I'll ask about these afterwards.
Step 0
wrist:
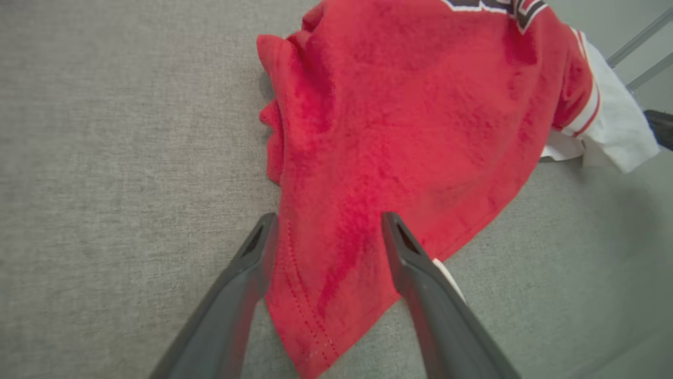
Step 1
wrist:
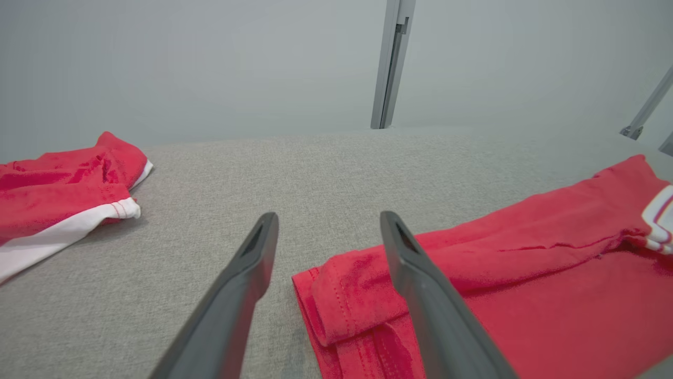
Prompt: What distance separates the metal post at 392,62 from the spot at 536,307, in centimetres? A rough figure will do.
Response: approx. 63 centimeters

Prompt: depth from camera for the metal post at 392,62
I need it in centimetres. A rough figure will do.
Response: approx. 64 centimeters

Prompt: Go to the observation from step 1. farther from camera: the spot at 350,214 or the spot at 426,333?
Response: the spot at 350,214

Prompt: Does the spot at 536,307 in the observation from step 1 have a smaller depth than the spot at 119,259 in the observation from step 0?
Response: no

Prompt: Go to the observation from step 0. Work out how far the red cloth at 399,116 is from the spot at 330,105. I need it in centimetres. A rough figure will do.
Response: approx. 4 centimeters

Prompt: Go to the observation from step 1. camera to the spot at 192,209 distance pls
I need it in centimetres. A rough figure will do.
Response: approx. 24 centimeters

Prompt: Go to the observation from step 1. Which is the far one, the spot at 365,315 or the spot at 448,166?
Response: the spot at 448,166

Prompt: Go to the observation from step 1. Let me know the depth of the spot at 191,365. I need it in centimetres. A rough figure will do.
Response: approx. 5 centimeters

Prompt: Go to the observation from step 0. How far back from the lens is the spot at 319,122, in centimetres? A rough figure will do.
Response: approx. 12 centimeters

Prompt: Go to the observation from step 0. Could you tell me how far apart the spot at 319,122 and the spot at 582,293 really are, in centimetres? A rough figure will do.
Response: approx. 23 centimeters

